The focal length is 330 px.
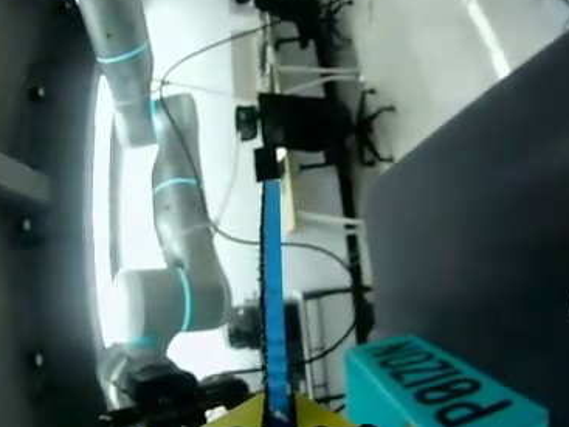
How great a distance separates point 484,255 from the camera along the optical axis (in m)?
0.397

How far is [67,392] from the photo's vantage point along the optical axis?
2.384 meters

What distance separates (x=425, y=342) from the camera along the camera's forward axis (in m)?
0.553

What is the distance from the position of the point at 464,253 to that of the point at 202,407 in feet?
1.380

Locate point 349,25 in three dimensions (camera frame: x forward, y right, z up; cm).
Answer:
(271.3, 60.0, 181.2)

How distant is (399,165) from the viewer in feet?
2.179

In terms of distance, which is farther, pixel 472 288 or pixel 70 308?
pixel 70 308

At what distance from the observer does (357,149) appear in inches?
106.58

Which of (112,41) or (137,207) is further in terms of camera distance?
(137,207)

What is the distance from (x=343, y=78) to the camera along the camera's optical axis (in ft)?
9.379

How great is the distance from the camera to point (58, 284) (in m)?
2.566

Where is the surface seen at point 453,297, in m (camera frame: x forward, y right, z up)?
(0.476, 0.280, -0.128)

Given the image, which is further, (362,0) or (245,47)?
(245,47)

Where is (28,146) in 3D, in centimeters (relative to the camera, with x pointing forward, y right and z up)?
(259.4, -260.9, 83.1)

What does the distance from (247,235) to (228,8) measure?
115.33 inches

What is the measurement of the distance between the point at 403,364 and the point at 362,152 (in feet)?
7.721

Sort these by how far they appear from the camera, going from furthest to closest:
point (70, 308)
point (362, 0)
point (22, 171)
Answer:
point (70, 308), point (362, 0), point (22, 171)

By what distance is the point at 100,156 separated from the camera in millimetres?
2863

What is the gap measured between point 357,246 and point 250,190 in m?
1.171

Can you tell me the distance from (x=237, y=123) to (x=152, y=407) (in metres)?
2.056

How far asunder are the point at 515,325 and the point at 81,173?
3.419 m

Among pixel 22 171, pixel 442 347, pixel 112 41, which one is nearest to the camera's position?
pixel 112 41

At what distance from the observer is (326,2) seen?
118.52 inches
